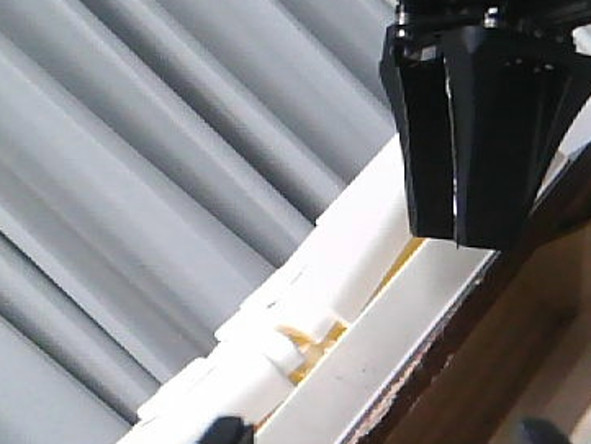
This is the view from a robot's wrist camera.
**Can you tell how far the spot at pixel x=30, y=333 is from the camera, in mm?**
The spot at pixel x=30, y=333 lies at roughly 820 millimetres from the camera.

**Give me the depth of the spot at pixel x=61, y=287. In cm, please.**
The camera sees the spot at pixel x=61, y=287 at a depth of 82.8 centimetres.

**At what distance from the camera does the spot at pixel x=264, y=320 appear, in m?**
In this image, the depth of the spot at pixel x=264, y=320 is roughly 0.369 metres.

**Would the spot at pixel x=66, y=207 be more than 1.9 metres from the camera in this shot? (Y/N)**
N

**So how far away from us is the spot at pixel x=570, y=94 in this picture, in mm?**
The spot at pixel x=570, y=94 appears at a camera distance of 259 millimetres.

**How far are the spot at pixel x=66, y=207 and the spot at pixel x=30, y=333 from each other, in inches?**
As the crow flies, the spot at pixel x=66, y=207 to the spot at pixel x=30, y=333 is 5.6 inches.

